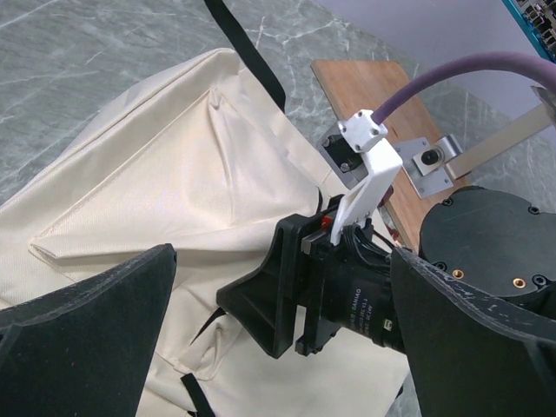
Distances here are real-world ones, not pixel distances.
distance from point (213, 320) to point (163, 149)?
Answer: Going straight from point (213, 320) to point (163, 149) covers 15.4cm.
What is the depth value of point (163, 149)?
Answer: In this image, the depth of point (163, 149) is roughly 33.8cm.
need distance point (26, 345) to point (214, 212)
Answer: Between point (26, 345) and point (214, 212), the distance is 27.1cm.
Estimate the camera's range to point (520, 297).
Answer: Along the camera's viewing axis, point (520, 297) is 13.7cm out.
